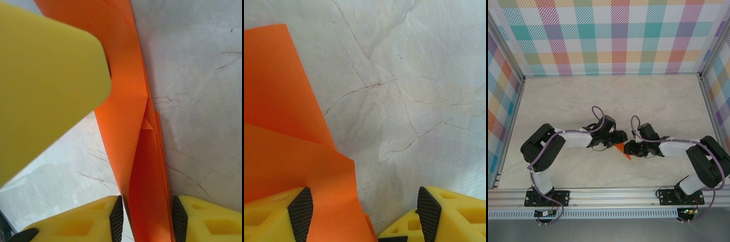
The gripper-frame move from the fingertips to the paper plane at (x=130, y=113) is 0.008 m left, 0.036 m up and 0.021 m forward.
